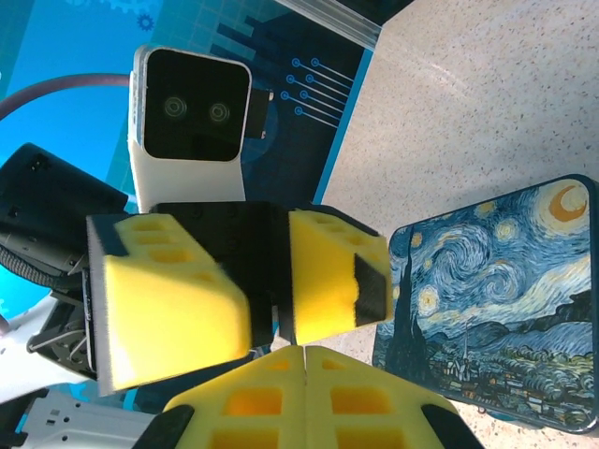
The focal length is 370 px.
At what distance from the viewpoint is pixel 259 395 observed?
7.2cm

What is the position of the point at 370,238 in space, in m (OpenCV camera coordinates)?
(0.026, 0.004, 0.136)

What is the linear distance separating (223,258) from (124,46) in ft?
2.300

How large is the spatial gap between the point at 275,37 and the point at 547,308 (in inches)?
29.19

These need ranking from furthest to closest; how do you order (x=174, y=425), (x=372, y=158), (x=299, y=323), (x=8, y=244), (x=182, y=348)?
1. (x=372, y=158)
2. (x=8, y=244)
3. (x=299, y=323)
4. (x=182, y=348)
5. (x=174, y=425)

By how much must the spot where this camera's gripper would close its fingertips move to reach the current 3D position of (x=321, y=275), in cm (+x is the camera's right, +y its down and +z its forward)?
(0.6, -1.7, 4.4)

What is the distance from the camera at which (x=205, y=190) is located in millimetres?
163

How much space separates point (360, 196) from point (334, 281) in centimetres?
47.6

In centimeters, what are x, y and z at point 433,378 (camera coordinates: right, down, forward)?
(8.8, 9.9, 24.1)

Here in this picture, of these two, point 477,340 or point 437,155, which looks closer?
point 477,340

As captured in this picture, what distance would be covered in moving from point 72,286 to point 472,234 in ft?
0.850

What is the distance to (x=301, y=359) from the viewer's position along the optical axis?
0.081 metres

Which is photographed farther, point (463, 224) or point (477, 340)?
point (463, 224)

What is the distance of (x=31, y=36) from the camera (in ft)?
2.112

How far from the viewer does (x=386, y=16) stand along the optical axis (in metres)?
0.738

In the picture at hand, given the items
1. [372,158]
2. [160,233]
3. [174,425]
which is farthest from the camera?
[372,158]

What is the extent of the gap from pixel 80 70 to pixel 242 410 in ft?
2.589

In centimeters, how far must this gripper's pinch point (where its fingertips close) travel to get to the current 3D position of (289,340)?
7.0

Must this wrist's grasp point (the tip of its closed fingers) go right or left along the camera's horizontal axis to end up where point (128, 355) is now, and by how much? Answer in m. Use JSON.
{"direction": "left", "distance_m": 0.043}

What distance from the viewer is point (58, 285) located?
217 millimetres

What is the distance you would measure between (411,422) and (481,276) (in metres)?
0.198

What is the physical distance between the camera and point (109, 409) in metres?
0.428

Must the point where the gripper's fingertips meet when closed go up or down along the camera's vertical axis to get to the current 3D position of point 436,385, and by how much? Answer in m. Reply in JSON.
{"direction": "down", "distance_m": 0.068}

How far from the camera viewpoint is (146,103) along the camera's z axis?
0.142 m

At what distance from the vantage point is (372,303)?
11.4cm

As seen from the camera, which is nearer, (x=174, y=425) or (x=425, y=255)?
(x=174, y=425)

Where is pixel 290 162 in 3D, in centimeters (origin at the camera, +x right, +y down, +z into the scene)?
(-2.3, -14.5, 80.6)
